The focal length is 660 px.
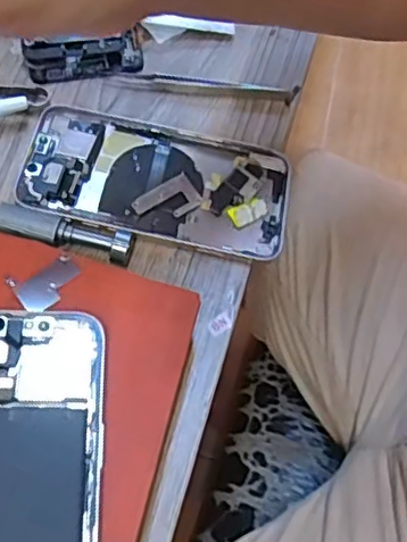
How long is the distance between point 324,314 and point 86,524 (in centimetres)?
32.9

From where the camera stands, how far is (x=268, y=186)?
371mm

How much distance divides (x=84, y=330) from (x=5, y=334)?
33 millimetres

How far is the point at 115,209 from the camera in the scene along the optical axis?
35.3cm

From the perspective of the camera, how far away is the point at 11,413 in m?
0.262

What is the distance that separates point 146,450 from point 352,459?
279mm

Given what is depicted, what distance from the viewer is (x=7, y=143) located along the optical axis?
363 millimetres

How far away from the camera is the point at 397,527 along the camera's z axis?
1.528 ft

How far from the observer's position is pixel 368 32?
1.111ft

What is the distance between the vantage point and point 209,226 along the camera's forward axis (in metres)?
0.357

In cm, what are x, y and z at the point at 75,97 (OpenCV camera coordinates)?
(-7.8, -10.6, 38.6)

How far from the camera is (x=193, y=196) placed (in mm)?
363

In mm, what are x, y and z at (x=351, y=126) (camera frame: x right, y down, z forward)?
(286, -281, 1281)

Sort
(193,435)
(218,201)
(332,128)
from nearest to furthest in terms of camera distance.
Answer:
(193,435), (218,201), (332,128)

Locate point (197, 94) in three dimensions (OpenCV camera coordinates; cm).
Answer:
(-0.3, -10.8, 39.4)

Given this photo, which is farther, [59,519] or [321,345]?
[321,345]

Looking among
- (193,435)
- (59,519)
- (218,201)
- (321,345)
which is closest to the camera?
(59,519)

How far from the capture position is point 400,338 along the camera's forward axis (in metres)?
0.526

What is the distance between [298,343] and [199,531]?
179 mm

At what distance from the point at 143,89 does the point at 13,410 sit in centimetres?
21.3

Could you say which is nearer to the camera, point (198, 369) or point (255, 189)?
point (198, 369)

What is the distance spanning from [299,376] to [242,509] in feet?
0.388

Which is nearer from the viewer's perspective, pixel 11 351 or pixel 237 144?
pixel 11 351
